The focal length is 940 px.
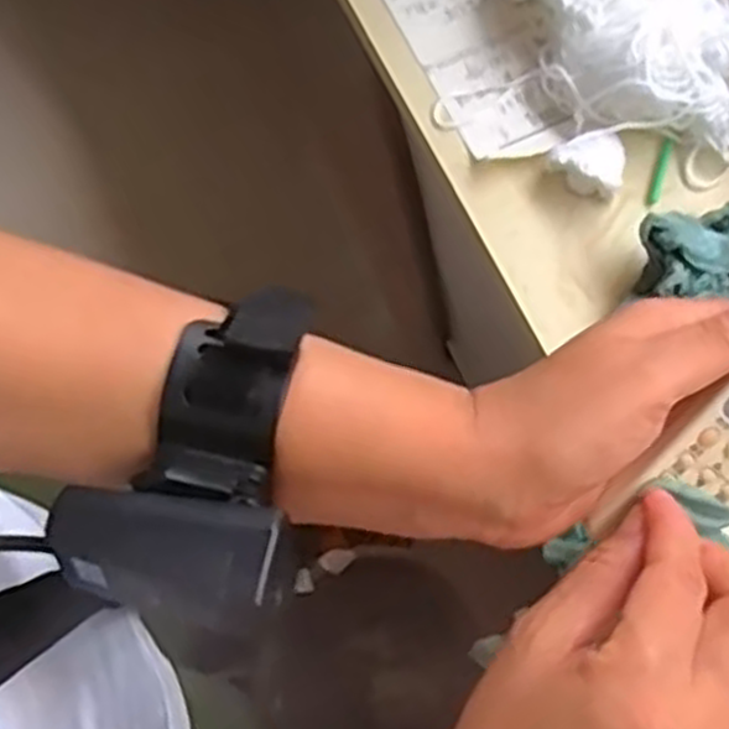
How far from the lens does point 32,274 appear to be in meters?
0.299

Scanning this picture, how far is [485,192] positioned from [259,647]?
0.769 metres

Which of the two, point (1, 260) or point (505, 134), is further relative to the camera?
point (505, 134)

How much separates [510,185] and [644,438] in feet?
0.786

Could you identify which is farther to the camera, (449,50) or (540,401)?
(449,50)

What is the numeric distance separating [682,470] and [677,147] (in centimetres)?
23.5

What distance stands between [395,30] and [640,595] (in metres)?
0.375

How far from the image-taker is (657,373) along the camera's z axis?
0.926ft

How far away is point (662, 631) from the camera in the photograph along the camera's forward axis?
0.258 meters

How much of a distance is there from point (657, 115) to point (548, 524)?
252mm

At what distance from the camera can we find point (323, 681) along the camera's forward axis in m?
1.110

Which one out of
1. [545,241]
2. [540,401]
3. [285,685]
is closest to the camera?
[540,401]

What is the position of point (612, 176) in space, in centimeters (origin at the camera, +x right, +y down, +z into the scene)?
(12.7, -9.7, 46.5)

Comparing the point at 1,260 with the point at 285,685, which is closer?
the point at 1,260

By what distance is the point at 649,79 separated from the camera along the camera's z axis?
0.449 metres

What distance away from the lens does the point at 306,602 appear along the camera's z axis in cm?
112.0

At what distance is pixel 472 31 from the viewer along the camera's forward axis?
0.523 metres

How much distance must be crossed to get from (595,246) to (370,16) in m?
0.196

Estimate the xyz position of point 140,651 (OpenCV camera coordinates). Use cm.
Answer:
(-10.9, 14.3, 50.0)

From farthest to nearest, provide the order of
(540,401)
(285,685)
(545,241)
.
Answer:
1. (285,685)
2. (545,241)
3. (540,401)

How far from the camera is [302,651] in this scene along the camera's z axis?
111.6 cm

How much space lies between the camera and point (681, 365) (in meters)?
0.285

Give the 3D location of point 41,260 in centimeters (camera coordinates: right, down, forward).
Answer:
(-9.6, -3.2, 30.3)
